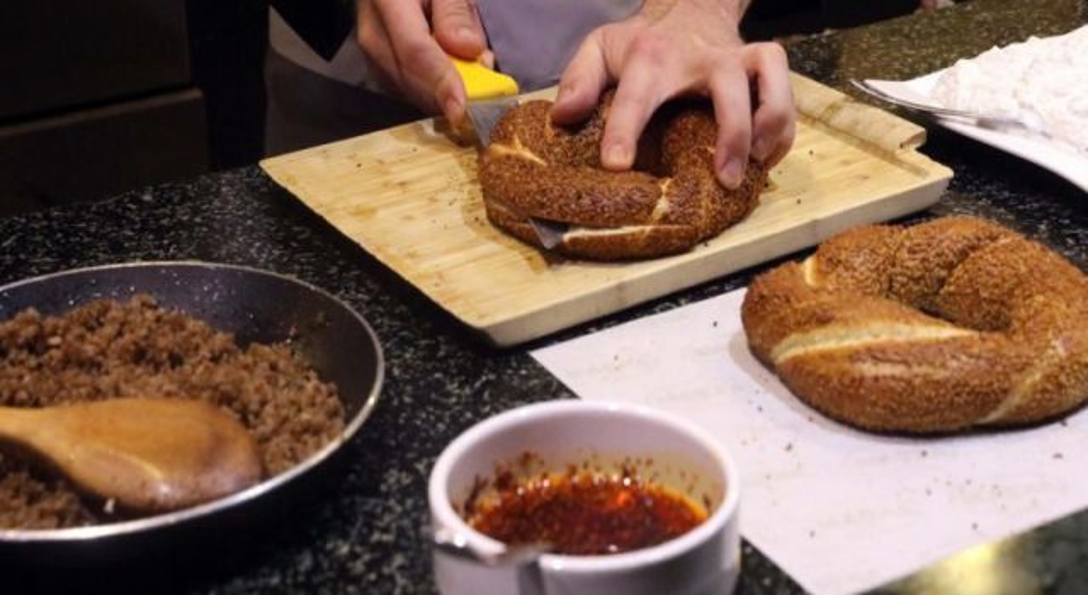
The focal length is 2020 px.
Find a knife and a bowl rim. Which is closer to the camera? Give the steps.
Knife: at (488, 114), depth ≈ 110.3 cm
Bowl rim: at (607, 560), depth ≈ 74.0 cm
Comparison: 74.0 < 110.3
Answer: bowl rim
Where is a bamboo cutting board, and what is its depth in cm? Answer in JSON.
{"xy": [551, 289], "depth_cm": 96.8}
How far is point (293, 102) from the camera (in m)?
1.472
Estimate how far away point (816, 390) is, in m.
0.882
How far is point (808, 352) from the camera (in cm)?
89.2
